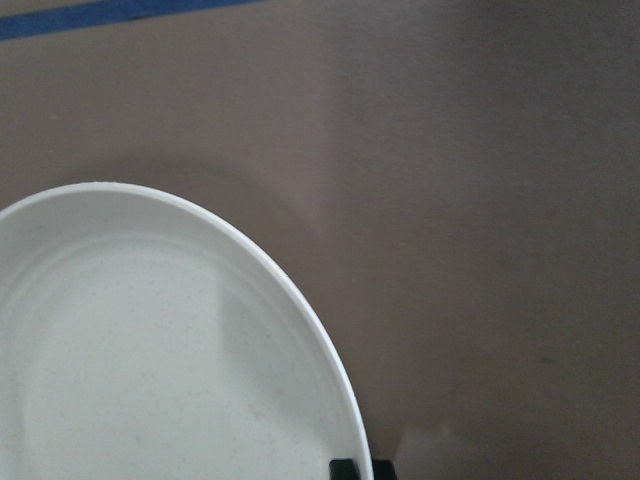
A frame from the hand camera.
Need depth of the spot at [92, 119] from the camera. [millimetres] The spot at [92, 119] sits about 195 mm away.
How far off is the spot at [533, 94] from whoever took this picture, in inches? The camera is 6.2 in from the spot at [533, 94].
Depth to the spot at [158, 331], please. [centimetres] I'd estimate 19.1 cm.
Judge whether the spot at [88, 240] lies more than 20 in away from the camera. No.
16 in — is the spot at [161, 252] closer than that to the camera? Yes.
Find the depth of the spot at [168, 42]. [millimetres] The spot at [168, 42] sits about 185 mm away.
